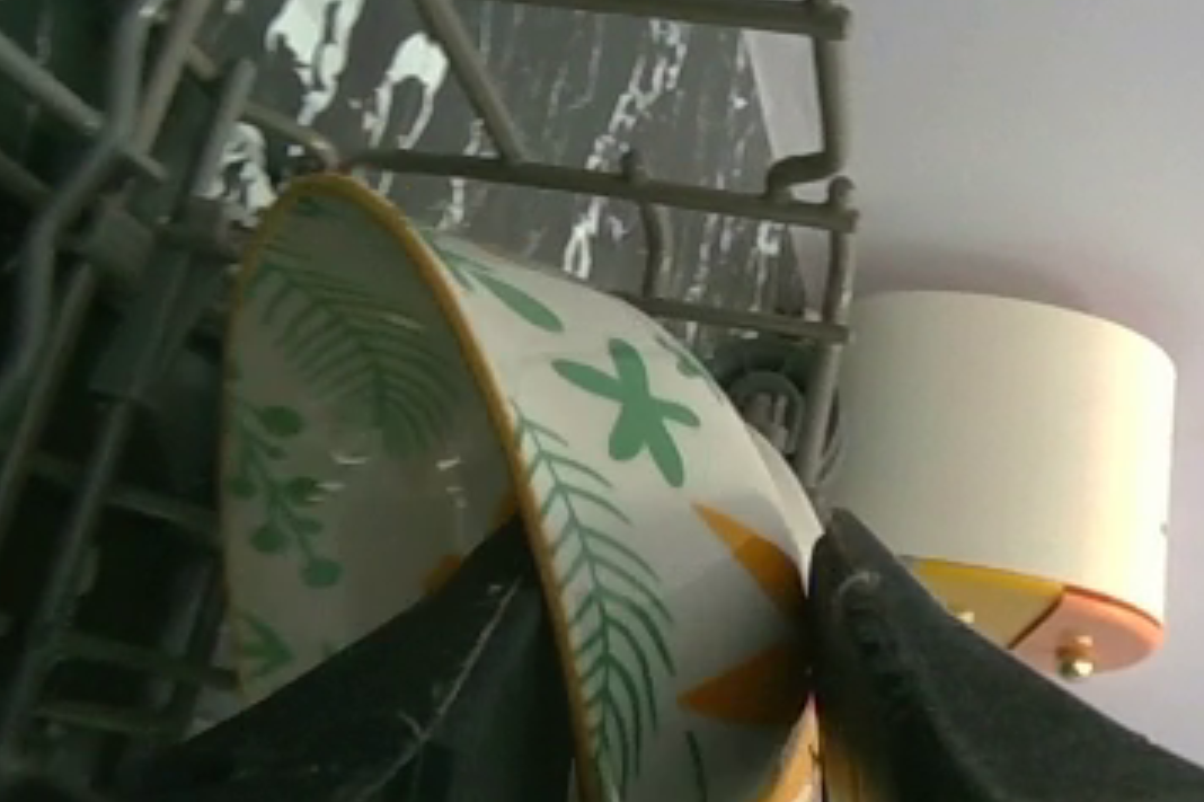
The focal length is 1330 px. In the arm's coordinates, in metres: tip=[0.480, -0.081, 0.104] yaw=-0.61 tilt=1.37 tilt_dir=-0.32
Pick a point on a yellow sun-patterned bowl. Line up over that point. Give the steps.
Yellow sun-patterned bowl: pixel (427, 387)
Spot straight below the gripper: (40, 432)
Error right in the image ≈ 0.022 m
Error up in the image ≈ -0.002 m
Image right, in the arm's axes = (cos(yaw), sin(yaw)) = (cos(-0.61), sin(-0.61)) = (0.820, -0.573)
Image up, in the arm's axes = (-sin(yaw), cos(yaw)) = (0.573, 0.820)
Move = error right × image right + error up × image up = 0.022 × (0.820, -0.573) + (-0.002) × (0.573, 0.820) = (0.017, -0.014) m
Goal = tip + move = (0.480, -0.081) + (0.017, -0.014) = (0.497, -0.095) m
Length of the move = √(0.017² + (-0.014)²) = 0.022 m
Lined up before the move (within 0.02 m)? 0.022 ≥ 0.02, so no
